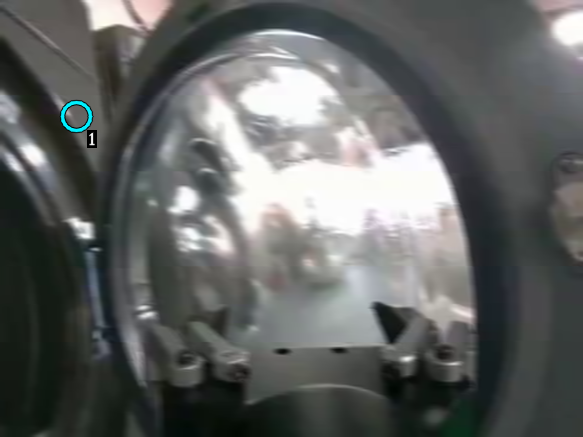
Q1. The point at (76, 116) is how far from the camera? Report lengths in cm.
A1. 50.3

